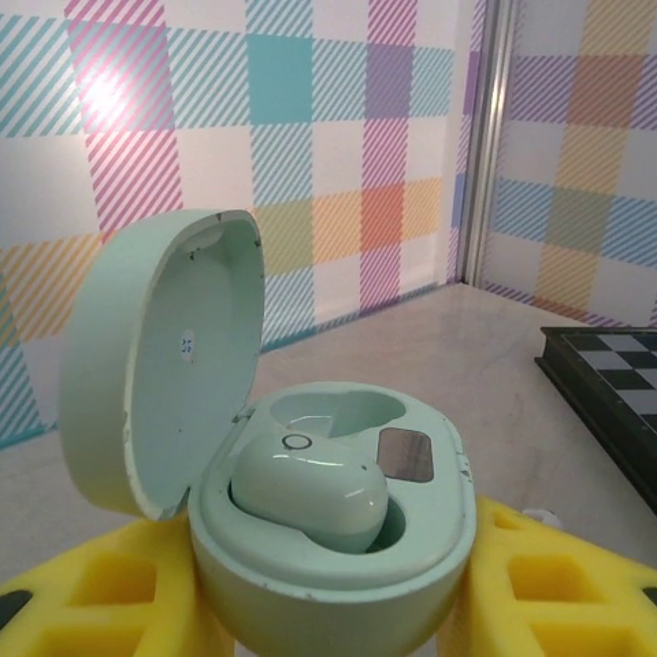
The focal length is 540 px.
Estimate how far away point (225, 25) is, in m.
0.523
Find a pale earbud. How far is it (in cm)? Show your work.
Pixel: (303, 482)
Edge pixels: (238, 457), (385, 516)
Span in pixels = √((385 − 238)² + (516 − 457)²) = 158 px
Physical span ≈ 2.0 cm
Distance from the camera = focal length × physical span ÷ span in pixels = 540 × 2.0 ÷ 158 = 6.8 cm
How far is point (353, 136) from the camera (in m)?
0.682
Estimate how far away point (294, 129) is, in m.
0.616
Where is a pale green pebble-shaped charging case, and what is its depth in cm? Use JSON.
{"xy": [163, 334], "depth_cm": 8.1}
